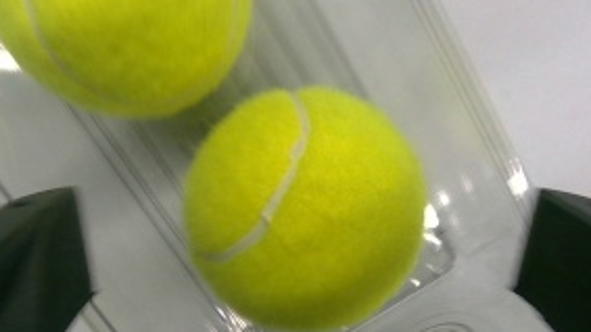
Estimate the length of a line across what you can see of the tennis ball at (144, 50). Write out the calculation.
True size ≈ 5.3 cm
Edge pixels: (9, 50), (239, 50)
Size in pixels = 239 - 9 = 230 px
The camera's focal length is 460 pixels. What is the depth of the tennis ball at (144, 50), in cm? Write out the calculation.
Depth = focal length · true size / size in pixels = 460 · 5.3 / 230 = 10.6 cm
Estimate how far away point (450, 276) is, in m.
0.186
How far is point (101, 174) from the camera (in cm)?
16.9
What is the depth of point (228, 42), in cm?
11.3
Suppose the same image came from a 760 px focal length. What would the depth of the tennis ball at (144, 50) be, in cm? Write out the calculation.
Depth = focal length · true size / size in pixels = 760 · 5.3 / 230 = 17.5 cm
